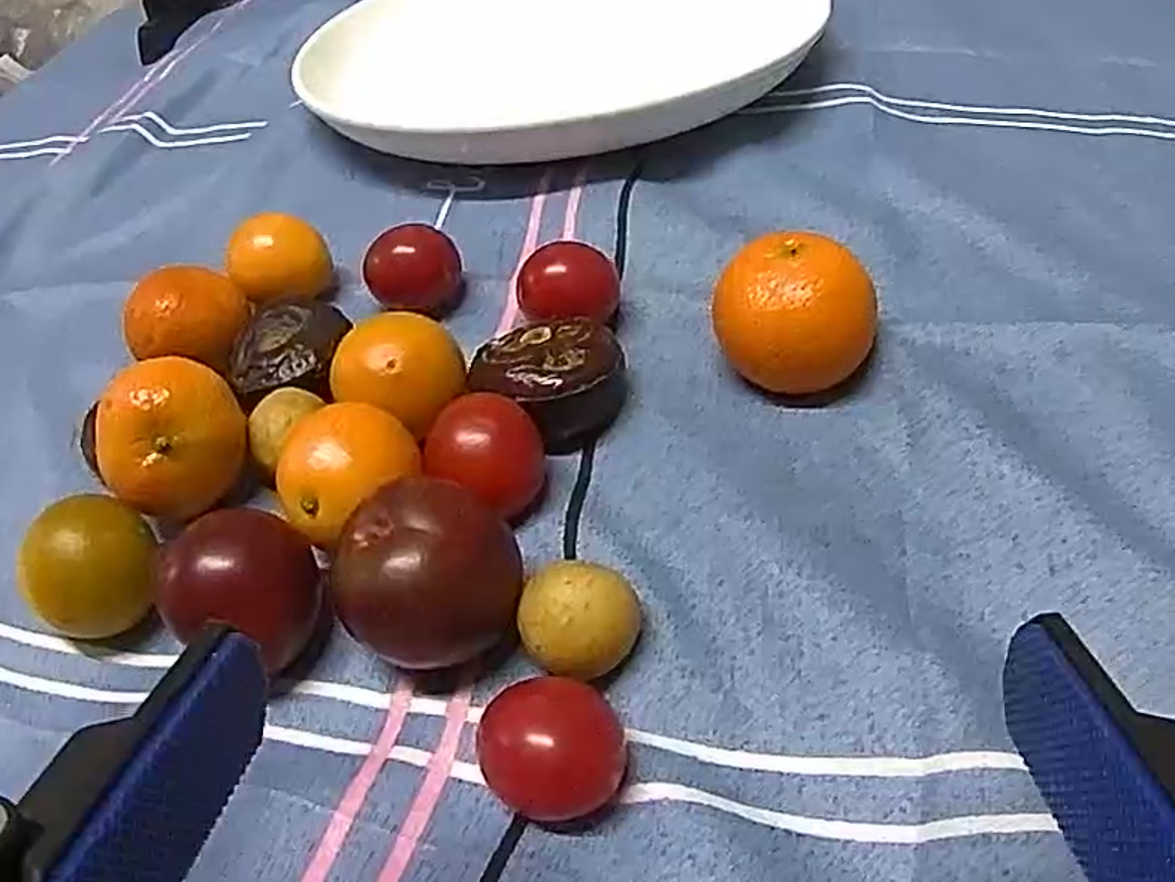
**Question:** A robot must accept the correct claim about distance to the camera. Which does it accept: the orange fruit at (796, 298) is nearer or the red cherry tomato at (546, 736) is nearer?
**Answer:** The red cherry tomato is nearer.

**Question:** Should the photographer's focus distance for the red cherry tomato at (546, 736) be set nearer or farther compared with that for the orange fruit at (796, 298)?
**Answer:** Nearer.

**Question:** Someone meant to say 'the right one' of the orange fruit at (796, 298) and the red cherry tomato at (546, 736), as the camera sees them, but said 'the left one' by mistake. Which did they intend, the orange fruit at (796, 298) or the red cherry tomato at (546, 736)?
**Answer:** The orange fruit.

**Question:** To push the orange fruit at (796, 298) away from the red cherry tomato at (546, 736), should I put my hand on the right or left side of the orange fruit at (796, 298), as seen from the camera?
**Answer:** Left.

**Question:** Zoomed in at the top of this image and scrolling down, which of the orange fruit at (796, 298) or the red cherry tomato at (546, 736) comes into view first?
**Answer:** The orange fruit.

